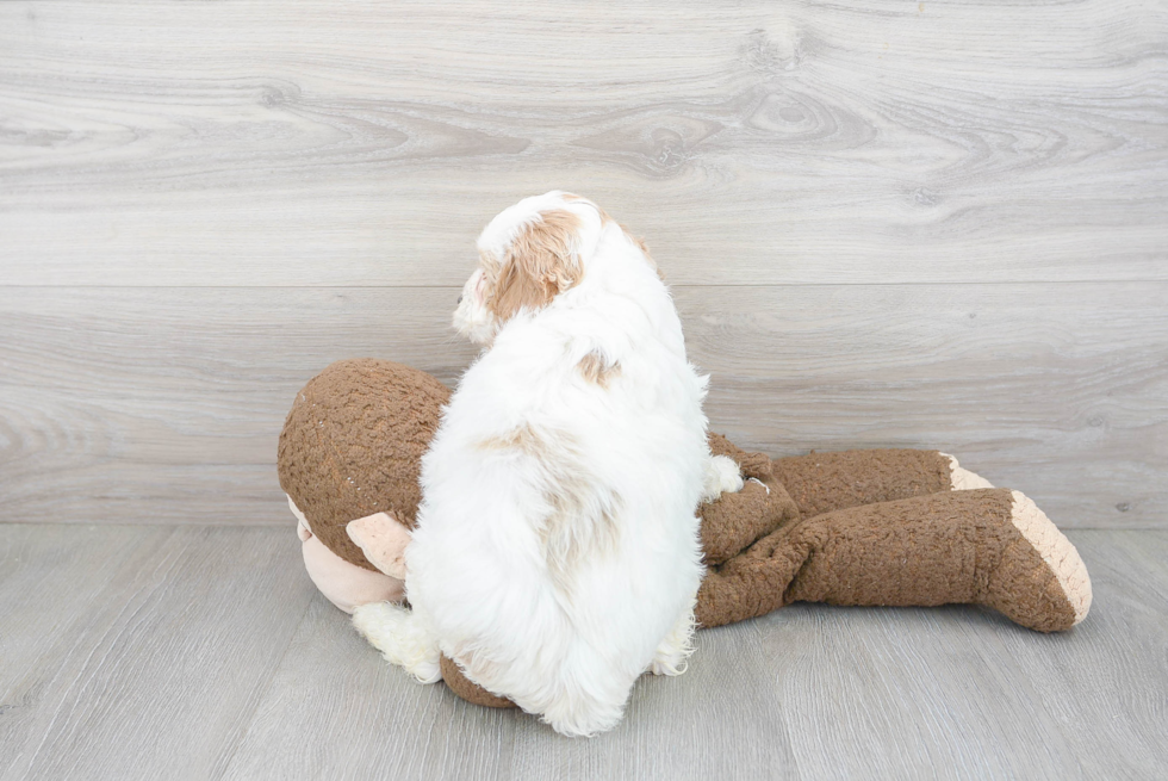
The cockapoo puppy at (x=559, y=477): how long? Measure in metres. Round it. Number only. 0.34
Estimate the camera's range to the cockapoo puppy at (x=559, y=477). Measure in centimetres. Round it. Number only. 72
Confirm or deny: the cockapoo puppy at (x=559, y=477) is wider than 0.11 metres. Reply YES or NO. YES
